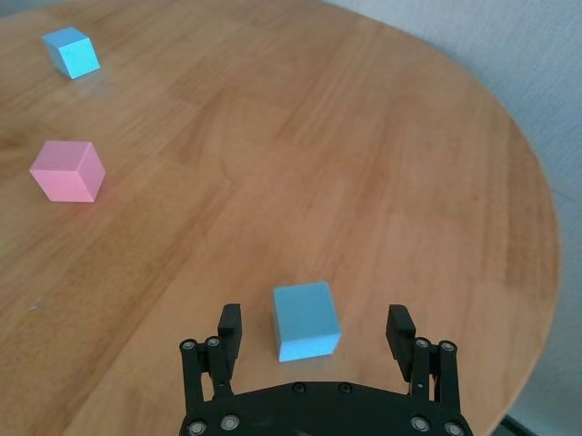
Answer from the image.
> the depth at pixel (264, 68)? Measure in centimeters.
Approx. 37.8 centimeters.
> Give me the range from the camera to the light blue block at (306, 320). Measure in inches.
Approx. 7.1 inches.
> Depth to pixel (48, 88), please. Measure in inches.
Approx. 13.0 inches.
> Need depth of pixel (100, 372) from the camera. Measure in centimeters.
Approx. 18.5 centimeters.
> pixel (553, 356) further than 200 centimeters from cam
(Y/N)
N.
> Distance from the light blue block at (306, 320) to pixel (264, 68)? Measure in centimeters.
Approx. 29.1 centimeters.
